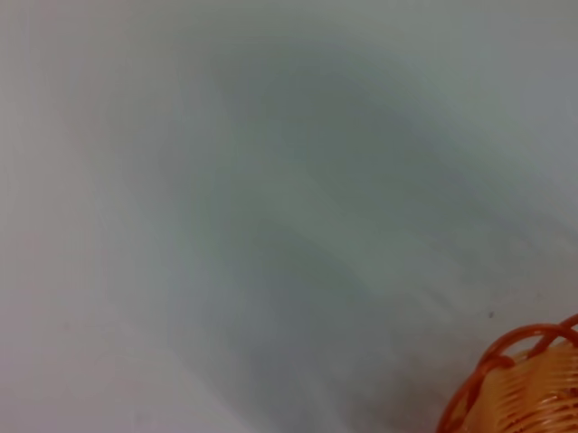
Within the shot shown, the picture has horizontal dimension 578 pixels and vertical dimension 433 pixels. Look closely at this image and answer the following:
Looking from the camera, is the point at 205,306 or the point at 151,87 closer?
the point at 205,306

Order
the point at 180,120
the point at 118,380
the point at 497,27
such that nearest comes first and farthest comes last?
the point at 118,380, the point at 180,120, the point at 497,27

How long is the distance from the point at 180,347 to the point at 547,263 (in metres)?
0.156

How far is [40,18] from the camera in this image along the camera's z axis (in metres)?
0.266

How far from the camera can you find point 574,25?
29.0 cm

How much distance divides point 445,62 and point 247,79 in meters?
0.098

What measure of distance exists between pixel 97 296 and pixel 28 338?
0.028m

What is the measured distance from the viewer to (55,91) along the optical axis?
0.251m

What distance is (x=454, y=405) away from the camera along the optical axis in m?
0.208

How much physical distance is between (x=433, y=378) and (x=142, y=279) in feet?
0.394

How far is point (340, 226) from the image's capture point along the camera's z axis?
235 mm

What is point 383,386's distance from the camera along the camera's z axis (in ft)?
0.692

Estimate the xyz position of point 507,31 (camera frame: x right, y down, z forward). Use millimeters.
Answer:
(111, -94, 284)

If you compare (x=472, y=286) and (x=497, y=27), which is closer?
(x=472, y=286)

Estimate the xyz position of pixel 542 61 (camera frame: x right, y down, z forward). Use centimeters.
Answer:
(12.6, -7.7, 27.9)

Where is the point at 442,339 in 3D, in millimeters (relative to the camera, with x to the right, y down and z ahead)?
(61, 49, 220)

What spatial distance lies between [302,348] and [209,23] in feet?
0.536

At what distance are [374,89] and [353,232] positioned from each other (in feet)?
0.245

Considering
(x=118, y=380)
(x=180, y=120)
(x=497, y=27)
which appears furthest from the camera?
(x=497, y=27)

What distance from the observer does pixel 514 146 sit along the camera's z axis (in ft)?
0.845

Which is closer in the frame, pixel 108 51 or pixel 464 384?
pixel 464 384

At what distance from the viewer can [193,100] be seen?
0.834 feet

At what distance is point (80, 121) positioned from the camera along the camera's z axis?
24.6 centimetres
